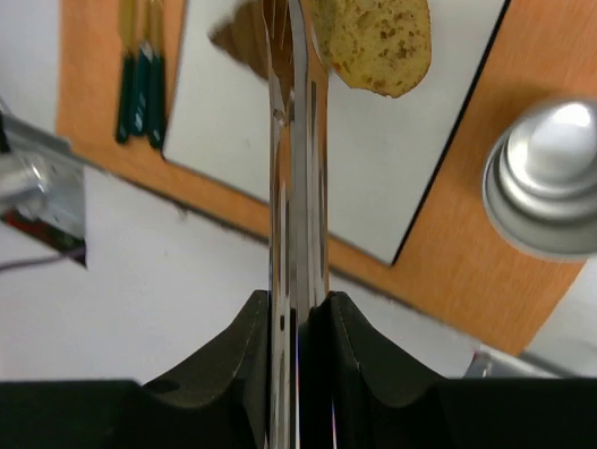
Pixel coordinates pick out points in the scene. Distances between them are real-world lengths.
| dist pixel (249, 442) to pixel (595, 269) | 31 cm |
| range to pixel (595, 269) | 29 cm |
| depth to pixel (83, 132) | 42 cm |
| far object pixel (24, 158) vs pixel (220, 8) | pixel (24, 158) |
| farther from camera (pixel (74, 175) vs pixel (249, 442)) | pixel (74, 175) |
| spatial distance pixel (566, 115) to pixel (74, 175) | 45 cm |
